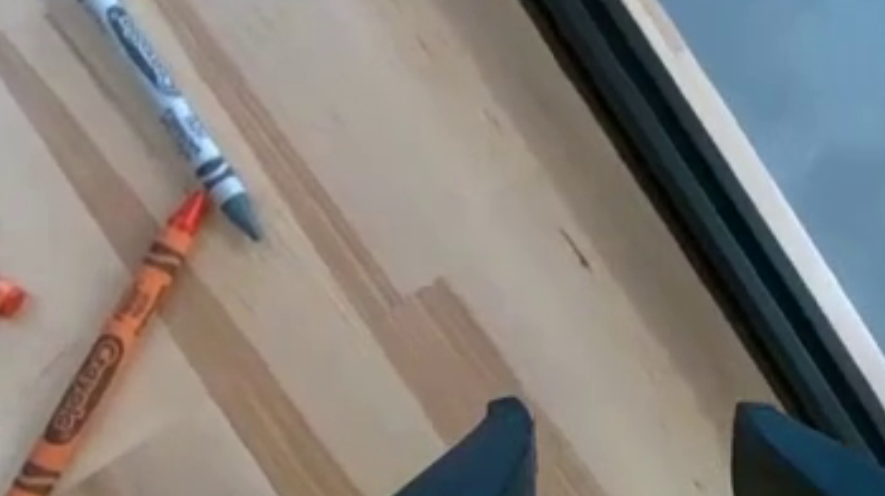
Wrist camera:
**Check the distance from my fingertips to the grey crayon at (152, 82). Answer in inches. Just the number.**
7.1

